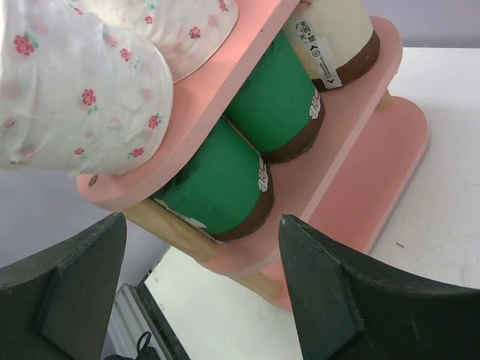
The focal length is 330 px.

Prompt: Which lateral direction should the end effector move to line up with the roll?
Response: Left.

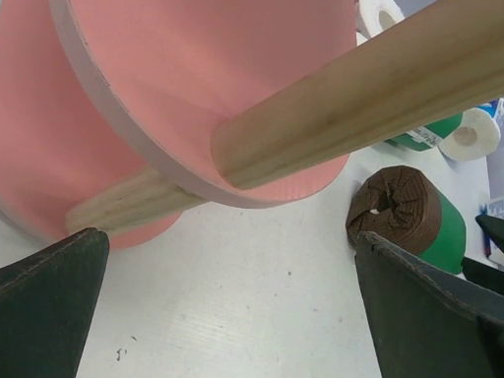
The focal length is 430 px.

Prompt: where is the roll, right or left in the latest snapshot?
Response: Right.

